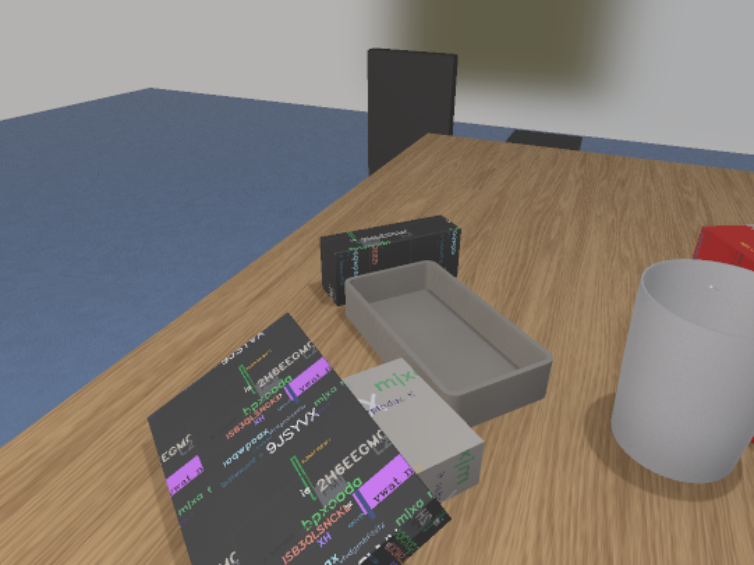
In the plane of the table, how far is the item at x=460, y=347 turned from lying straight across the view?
around 64 degrees
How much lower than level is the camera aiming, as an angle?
around 29 degrees
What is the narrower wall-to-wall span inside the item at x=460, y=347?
around 69 mm
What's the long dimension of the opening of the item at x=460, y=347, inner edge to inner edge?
around 138 mm
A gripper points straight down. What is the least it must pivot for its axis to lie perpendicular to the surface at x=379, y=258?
around 90 degrees
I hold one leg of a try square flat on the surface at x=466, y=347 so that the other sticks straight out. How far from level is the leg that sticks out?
around 90 degrees
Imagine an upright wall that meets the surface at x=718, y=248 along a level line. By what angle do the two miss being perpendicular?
around 89 degrees
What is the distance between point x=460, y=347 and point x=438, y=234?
around 103 mm
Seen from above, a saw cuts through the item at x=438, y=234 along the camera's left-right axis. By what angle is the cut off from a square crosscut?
around 64 degrees
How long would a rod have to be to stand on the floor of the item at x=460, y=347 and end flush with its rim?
around 24 mm
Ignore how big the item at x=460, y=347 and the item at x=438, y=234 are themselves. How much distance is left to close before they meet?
around 7 mm
